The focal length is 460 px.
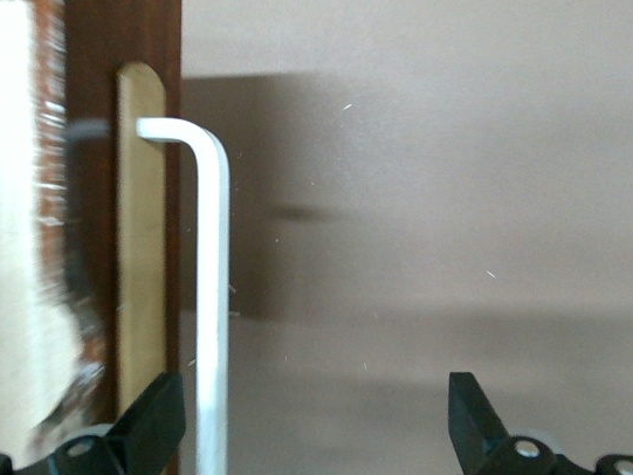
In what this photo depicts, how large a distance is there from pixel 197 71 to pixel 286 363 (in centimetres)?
21.3

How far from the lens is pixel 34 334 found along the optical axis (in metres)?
0.210

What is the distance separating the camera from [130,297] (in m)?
0.165

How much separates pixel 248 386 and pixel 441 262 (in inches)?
6.35

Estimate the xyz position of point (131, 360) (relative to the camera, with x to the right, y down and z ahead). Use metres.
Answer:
(-0.067, 0.045, 0.165)

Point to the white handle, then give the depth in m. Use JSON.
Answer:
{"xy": [211, 305], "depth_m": 0.161}

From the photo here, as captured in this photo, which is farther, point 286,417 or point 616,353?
point 286,417

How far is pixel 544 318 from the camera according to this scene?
27.9 centimetres

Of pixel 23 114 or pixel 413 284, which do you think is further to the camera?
pixel 413 284

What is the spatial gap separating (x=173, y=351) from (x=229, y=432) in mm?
169

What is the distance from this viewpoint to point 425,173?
0.942ft

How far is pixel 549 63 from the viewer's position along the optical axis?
26.6 centimetres

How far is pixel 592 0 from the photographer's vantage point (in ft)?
0.845

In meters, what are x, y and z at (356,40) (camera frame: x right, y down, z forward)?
(0.026, -0.128, 0.290)

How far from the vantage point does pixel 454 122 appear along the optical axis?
11.04 inches

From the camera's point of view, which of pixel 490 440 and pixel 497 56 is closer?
pixel 490 440

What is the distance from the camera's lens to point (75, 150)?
0.140 metres

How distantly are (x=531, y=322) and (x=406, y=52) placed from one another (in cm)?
18.7
